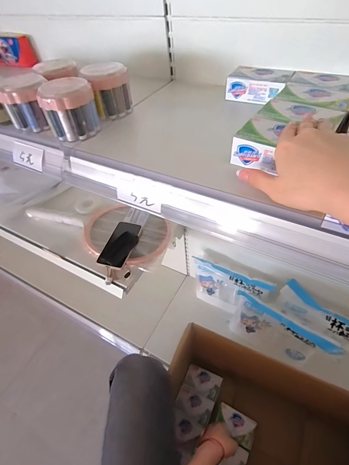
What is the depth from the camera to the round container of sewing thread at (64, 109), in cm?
39.4
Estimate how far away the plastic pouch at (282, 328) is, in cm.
81.1
